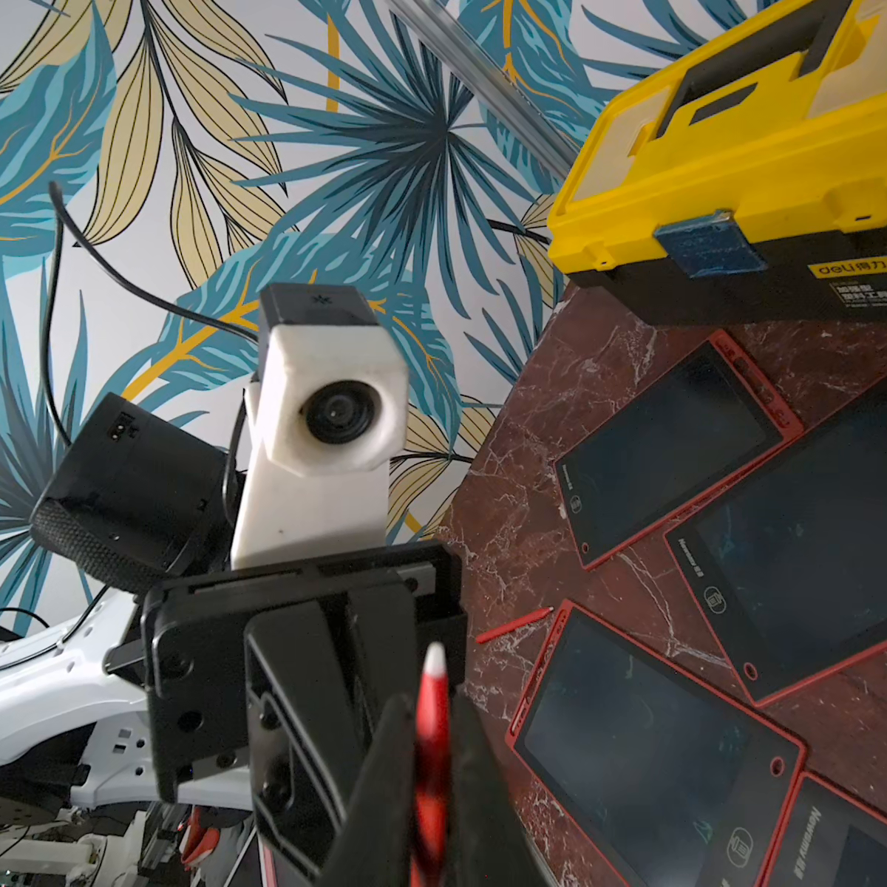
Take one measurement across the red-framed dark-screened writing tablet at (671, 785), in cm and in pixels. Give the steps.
True span ≈ 21.9 cm
Edges: (523, 695), (771, 846)
Span in the image = √((771 − 523)² + (846 − 695)²) = 290 px
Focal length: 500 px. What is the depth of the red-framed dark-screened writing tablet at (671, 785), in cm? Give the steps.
Depth = focal length × true span / span in the image = 500 × 21.9 / 290 = 37.8 cm
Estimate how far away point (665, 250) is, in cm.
40.0
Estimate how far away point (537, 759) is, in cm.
45.5
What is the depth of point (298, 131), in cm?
63.5
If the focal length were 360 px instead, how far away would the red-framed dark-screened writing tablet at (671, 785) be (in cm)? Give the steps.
Depth = focal length × true span / span in the image = 360 × 21.9 / 290 = 27.2 cm
